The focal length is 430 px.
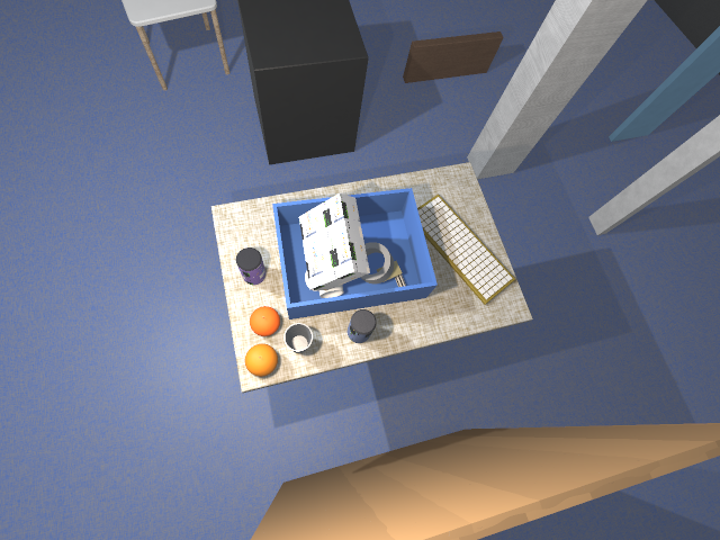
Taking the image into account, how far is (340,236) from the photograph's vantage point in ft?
3.498

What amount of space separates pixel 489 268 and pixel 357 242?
46.3 cm

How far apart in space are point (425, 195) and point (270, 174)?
129.9 cm

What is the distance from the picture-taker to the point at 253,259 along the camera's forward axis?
44.12 inches

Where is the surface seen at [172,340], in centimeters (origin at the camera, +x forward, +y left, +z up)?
(205.9, 89.3, -33.5)

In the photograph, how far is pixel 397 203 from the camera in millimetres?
1298

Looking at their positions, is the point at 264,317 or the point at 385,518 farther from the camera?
the point at 264,317

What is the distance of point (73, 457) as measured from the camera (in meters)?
1.846

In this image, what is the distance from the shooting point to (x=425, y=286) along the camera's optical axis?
1.146 metres

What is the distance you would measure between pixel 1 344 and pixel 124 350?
1.766ft

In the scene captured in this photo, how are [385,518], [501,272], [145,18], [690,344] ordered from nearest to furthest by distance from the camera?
[385,518] < [501,272] < [145,18] < [690,344]

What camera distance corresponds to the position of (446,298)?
4.162 feet

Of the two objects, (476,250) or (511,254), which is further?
(511,254)

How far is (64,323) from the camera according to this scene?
203.4 cm

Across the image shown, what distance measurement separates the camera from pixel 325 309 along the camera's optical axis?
1.173 meters

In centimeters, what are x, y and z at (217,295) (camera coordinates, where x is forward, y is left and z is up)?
(215.7, 71.1, -12.7)

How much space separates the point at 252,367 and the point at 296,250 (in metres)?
0.366

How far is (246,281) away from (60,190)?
170.7 cm

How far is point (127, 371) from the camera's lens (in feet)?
6.524

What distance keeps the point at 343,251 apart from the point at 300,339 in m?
0.291

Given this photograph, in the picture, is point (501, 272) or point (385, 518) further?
point (501, 272)

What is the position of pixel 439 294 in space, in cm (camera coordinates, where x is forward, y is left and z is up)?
(127.1, -23.4, -7.1)

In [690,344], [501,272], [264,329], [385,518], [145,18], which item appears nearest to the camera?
[385,518]
